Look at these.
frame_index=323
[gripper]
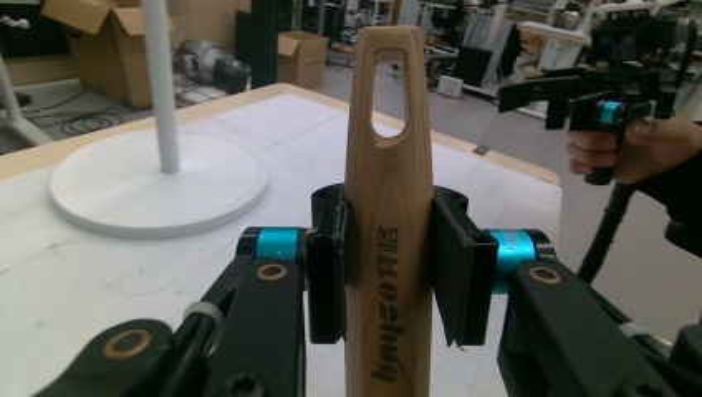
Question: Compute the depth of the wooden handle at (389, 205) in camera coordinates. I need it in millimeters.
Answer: 79 mm

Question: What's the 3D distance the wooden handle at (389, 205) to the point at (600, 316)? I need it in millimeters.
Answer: 42 mm

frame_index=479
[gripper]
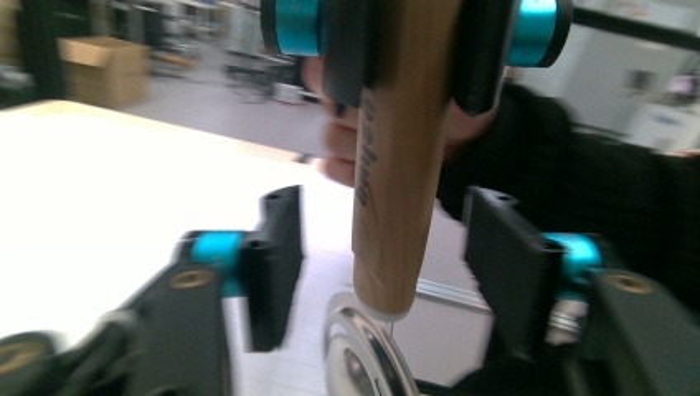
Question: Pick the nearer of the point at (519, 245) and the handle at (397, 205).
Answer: the point at (519, 245)

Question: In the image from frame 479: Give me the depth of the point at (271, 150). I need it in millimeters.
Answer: 595 mm

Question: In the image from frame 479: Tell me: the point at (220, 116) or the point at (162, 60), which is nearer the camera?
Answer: the point at (220, 116)

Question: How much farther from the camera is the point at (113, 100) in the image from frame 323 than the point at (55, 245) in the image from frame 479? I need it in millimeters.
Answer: 1787 mm

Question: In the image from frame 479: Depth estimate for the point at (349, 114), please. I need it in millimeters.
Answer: 159 mm

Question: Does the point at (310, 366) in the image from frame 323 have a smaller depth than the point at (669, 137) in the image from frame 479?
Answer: yes

